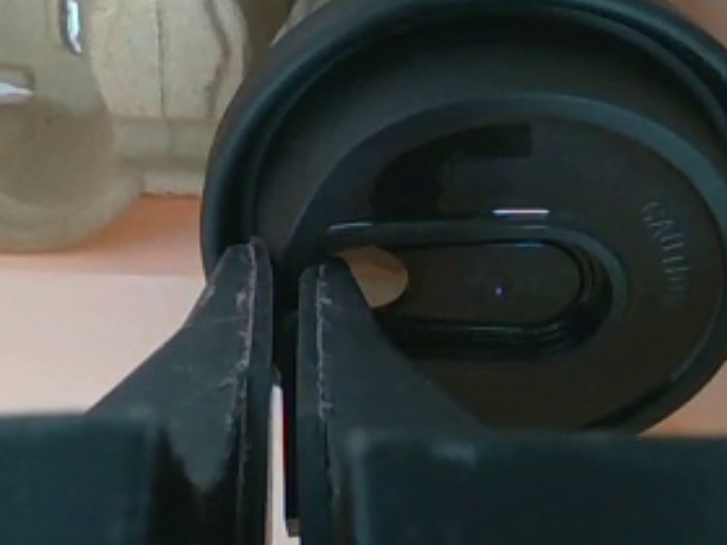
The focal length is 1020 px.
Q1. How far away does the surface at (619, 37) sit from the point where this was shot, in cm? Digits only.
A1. 14.5

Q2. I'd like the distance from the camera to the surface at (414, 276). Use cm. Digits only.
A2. 14.9

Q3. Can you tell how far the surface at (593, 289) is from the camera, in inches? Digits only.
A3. 5.9

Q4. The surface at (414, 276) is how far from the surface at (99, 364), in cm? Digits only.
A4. 10.1

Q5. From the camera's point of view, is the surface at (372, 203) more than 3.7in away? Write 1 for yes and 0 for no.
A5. 1

